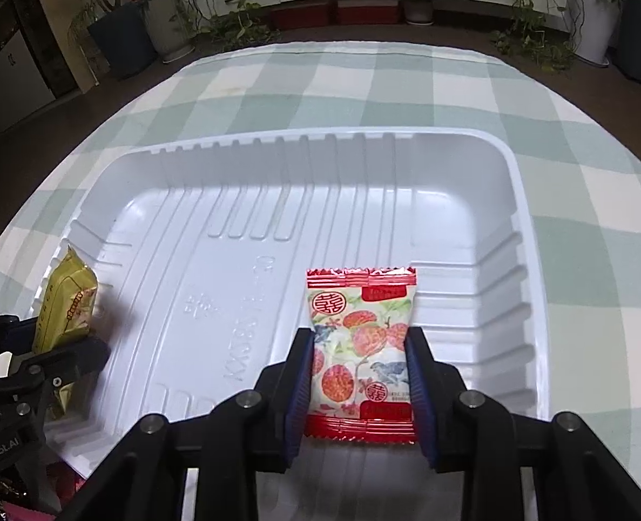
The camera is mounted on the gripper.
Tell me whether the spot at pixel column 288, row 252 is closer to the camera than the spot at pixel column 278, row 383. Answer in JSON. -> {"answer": false}
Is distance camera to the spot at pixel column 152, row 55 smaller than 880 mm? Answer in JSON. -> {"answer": false}
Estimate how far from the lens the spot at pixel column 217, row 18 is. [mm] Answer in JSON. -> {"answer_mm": 1554}
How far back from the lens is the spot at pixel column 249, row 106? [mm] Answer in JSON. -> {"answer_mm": 253}
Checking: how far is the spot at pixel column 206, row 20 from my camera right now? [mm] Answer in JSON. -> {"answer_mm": 1579}
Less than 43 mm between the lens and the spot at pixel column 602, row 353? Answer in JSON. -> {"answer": false}
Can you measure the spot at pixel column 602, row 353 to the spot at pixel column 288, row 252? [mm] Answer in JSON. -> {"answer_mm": 164}
